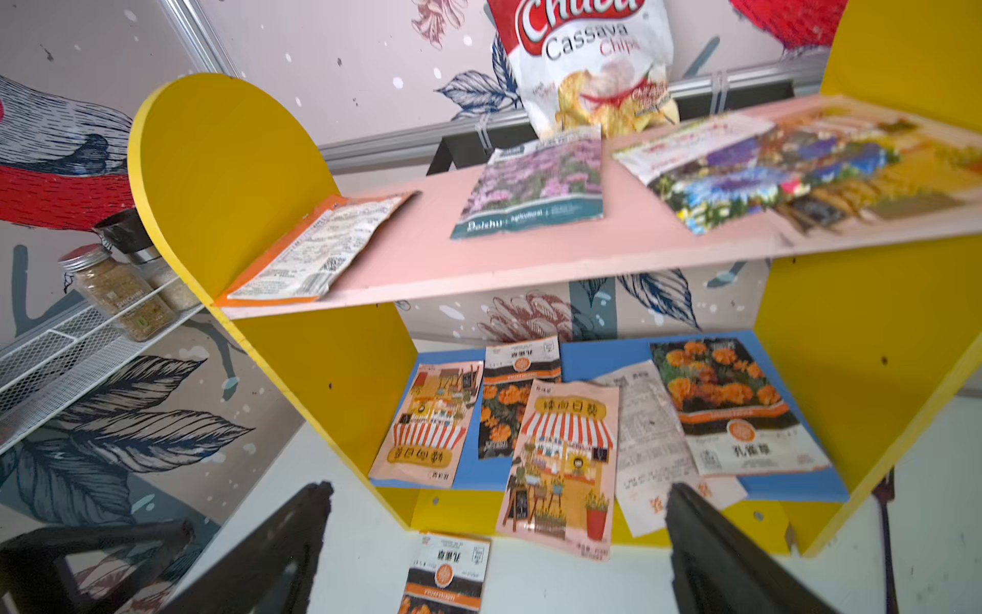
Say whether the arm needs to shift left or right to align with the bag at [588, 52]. right
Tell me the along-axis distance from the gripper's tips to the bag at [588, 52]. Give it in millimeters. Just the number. 348
